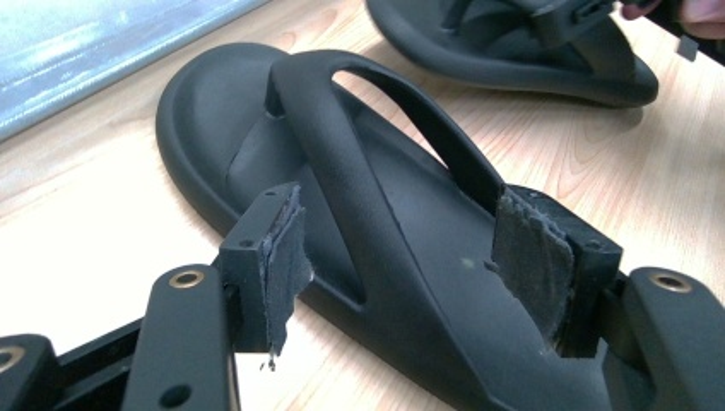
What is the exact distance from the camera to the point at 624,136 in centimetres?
31.1

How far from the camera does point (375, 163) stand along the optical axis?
0.200m

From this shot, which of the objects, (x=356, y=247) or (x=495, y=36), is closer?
(x=356, y=247)

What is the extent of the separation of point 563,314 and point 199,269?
75 mm

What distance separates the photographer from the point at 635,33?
1.351ft

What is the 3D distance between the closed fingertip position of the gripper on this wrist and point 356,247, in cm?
4.4

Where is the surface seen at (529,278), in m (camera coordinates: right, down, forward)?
(0.041, 0.018, 0.091)

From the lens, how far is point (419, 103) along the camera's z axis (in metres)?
0.188

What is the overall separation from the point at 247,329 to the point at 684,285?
8.3cm

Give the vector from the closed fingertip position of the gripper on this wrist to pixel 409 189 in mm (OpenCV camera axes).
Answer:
(15, -11, 84)

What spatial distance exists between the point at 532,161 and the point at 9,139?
30.8cm

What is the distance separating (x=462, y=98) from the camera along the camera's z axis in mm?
282

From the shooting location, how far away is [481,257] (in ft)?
0.602

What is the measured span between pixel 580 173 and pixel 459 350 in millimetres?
193

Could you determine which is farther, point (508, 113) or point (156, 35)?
point (508, 113)

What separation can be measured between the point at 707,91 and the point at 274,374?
0.496m

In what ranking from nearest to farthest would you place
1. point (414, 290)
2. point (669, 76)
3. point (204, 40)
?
point (414, 290), point (204, 40), point (669, 76)

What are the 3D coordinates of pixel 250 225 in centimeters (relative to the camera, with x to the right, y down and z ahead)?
(-2.5, 0.4, 8.2)

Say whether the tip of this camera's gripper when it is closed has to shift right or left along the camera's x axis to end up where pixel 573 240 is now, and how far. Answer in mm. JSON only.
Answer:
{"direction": "right", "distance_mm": 33}

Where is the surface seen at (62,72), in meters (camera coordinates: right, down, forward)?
(-0.165, -0.073, 0.202)

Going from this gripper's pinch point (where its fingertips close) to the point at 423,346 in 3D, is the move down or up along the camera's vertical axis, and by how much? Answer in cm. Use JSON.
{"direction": "down", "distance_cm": 5.5}

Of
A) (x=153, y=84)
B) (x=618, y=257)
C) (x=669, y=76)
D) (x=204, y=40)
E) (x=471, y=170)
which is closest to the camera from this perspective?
(x=618, y=257)

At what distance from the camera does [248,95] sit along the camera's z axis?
214 mm

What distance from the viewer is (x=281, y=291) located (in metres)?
0.085

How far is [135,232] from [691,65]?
0.549 meters

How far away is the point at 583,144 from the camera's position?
292 millimetres

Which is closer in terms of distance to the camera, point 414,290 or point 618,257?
point 618,257
